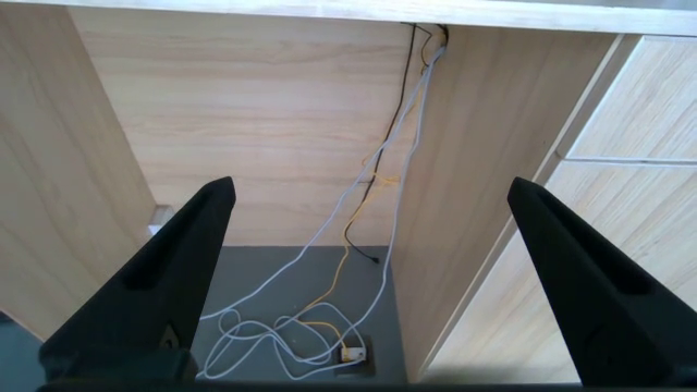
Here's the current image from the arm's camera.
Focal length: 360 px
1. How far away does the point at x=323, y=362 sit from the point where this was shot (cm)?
101.5 cm
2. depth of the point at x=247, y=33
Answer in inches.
29.6 in
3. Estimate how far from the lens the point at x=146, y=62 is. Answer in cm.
78.6 cm
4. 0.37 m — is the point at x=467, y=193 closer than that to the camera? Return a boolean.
false
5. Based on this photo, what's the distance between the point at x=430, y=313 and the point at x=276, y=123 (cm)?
56.4 cm
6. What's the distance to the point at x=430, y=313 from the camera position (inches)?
31.7 in
